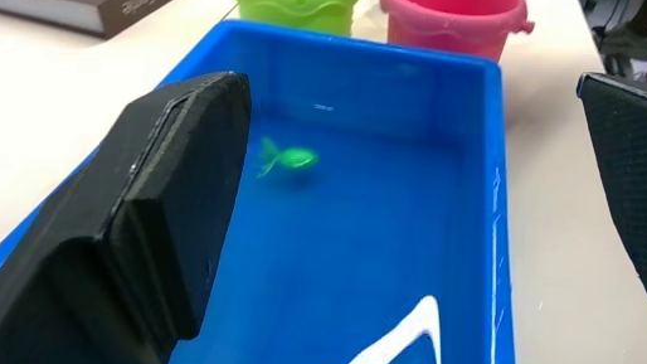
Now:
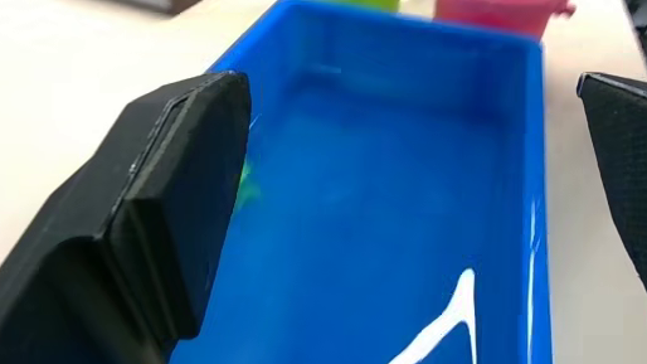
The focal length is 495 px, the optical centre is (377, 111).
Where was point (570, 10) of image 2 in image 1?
[529, 28]
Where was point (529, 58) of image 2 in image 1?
[487, 81]
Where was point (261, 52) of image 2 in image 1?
hidden
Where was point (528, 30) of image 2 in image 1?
[485, 51]
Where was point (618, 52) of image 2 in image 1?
[578, 58]
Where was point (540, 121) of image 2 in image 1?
[500, 159]
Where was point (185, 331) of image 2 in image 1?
on the gripper
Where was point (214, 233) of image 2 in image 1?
on the gripper
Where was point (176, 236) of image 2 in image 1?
on the gripper
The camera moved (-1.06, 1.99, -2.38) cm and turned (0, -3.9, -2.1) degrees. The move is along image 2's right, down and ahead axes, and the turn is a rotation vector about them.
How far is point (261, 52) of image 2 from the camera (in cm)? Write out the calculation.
Same point in image 1: hidden, so can't triangulate
Depth ≈ 32.3 cm
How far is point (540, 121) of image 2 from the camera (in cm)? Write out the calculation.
Same point in image 1: (500, 159)
Lens distortion: small
Without the rotation = (500, 159) rotated by (0, 3.9, 2.1) degrees = (535, 165)
Parallax in y = 165 − 121 = 44 px
Pixels from centre = 165 − 111 = 54 px
Depth = (focal length × move down − pixels from centre × move ahead) ÷ parallax = (495 × 1.99 − 54 × (-2.38)) ÷ 44 = (985.05 − (-128.52)) ÷ 44 = 1113.57 ÷ 44 = 25.3 cm
